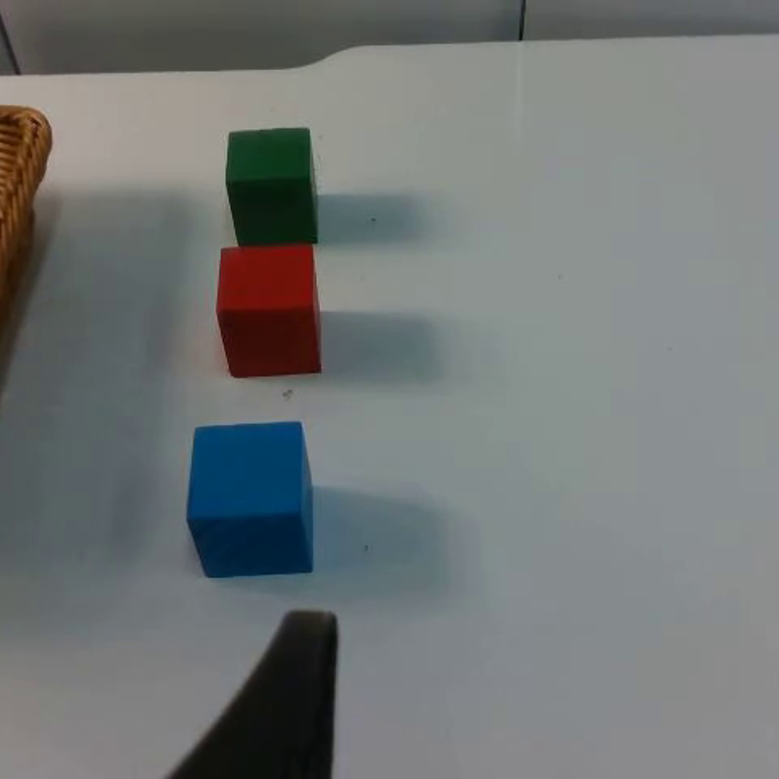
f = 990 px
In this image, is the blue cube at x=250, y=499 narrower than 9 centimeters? Yes
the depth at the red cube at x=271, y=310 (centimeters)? It's about 49 centimeters away.
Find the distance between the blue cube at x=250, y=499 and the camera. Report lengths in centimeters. 42 centimeters.
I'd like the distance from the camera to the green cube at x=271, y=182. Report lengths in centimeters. 57 centimeters or so.
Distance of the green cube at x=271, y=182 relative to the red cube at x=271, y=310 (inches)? ~4 inches
